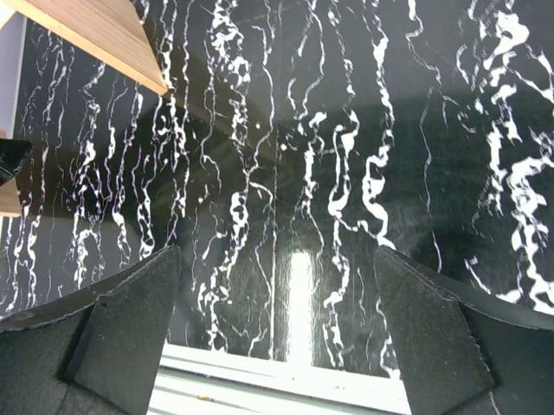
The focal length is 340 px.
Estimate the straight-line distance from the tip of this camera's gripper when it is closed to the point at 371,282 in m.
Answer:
0.236

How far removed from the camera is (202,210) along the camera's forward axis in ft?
1.506

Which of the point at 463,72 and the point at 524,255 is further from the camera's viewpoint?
the point at 463,72

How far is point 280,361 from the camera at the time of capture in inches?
15.28

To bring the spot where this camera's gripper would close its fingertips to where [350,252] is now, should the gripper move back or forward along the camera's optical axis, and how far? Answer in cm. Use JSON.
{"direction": "forward", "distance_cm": 22.1}

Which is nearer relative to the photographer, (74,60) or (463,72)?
(463,72)

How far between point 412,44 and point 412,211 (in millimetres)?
185

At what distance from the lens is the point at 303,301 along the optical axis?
0.385 m

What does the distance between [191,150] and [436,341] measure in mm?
438

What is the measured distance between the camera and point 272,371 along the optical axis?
391 mm

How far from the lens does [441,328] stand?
0.294ft

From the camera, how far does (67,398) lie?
7.2cm

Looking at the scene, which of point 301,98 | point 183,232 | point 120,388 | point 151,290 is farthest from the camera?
point 183,232

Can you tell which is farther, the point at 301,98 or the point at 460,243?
the point at 301,98

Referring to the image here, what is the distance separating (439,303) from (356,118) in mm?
326

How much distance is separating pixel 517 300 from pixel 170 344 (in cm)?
40.4

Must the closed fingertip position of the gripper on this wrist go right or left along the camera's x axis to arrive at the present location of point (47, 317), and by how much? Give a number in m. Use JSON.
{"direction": "left", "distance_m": 0.051}

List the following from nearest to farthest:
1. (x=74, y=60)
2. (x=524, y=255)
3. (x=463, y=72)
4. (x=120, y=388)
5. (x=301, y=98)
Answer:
1. (x=120, y=388)
2. (x=524, y=255)
3. (x=463, y=72)
4. (x=301, y=98)
5. (x=74, y=60)

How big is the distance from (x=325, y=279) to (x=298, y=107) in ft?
0.689

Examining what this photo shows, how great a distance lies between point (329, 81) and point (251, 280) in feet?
0.848

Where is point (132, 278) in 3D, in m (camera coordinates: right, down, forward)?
(-0.046, 0.021, 0.106)

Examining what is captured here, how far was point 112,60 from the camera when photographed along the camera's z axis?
41.8 centimetres

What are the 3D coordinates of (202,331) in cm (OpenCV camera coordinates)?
(-10.0, 15.5, 43.5)

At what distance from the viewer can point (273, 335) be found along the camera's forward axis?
0.395 metres

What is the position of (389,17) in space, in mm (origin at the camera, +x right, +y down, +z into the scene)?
(124, -222, 384)

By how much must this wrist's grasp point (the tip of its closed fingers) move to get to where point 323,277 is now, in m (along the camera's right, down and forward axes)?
(0.050, 0.055, 0.230)

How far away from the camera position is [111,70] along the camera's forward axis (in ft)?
1.883
